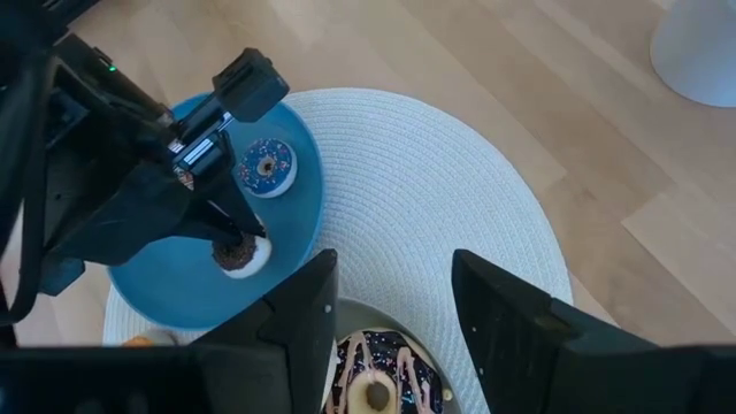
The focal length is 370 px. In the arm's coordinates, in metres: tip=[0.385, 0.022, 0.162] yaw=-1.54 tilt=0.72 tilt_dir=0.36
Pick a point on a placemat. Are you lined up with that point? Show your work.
Placemat: pixel (461, 197)
Going straight down, the gripper lands at: (448, 303)
Gap right in the image ≈ 0.015 m
Gap up in the image ≈ 0.080 m
Image right, in the arm's axes = (cos(yaw), sin(yaw)) = (cos(-1.54), sin(-1.54)) = (0.031, -1.000)
Image up, in the arm's axes = (-sin(yaw), cos(yaw)) = (1.000, 0.031)
Move = gap right × image right + gap up × image up = 0.015 × (0.031, -1.000) + 0.080 × (1.000, 0.031) = (0.080, -0.013) m
New position = tip + move = (0.385, 0.022) + (0.080, -0.013) = (0.465, 0.009) m
Length of the move = √(0.080² + (-0.013)²) = 0.081 m
Lined up (within 0.02 m)? 0.081 ≥ 0.02, so no
